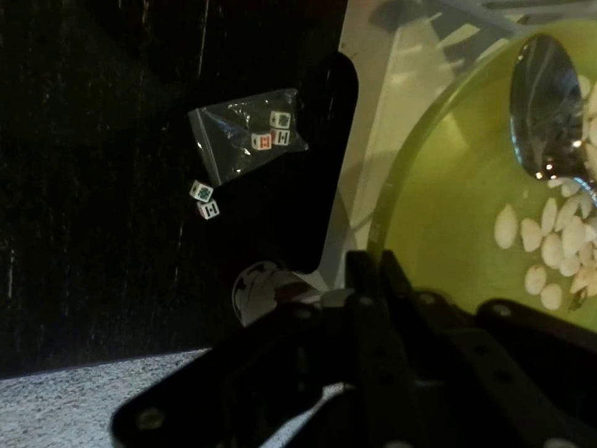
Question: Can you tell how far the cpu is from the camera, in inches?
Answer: Not in this picture

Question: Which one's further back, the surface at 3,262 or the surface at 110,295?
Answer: The surface at 110,295

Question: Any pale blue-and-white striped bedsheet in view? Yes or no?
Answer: No

